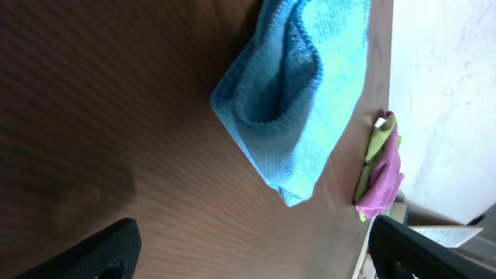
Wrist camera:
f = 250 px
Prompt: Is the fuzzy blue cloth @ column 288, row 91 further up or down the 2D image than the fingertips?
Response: up

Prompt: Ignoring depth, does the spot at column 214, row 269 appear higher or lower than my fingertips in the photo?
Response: lower

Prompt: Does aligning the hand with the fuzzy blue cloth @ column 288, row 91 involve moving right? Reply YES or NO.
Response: YES

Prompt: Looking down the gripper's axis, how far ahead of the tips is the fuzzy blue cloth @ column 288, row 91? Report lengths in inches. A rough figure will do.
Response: 2

